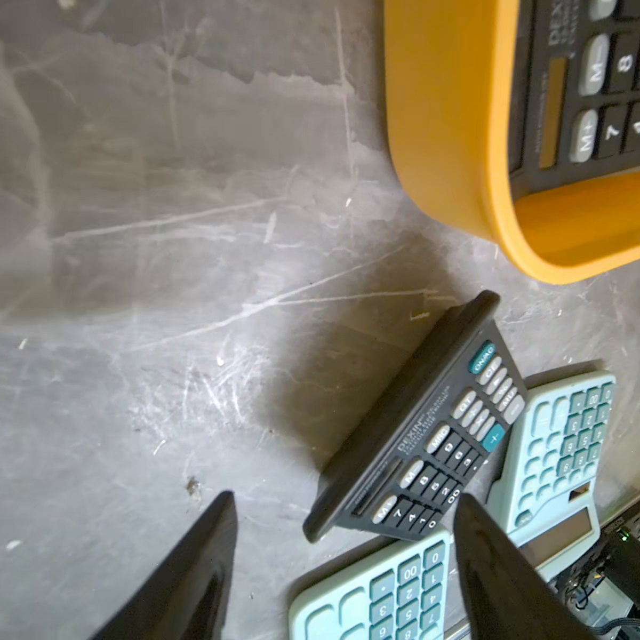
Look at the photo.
Question: If the camera were level and pointing due north, would the loose black calculator at pixel [424, 438] be toward the west or east?
Answer: east

Question: Is the storage box at pixel [445, 139] less or more of a hazard to an arm working on the left side of the view than to one on the right?
Answer: less

Question: In the camera view, is neither 'the gripper is left of the loose black calculator at pixel [424, 438]' nor 'the loose black calculator at pixel [424, 438] is right of the gripper' false?
Answer: yes

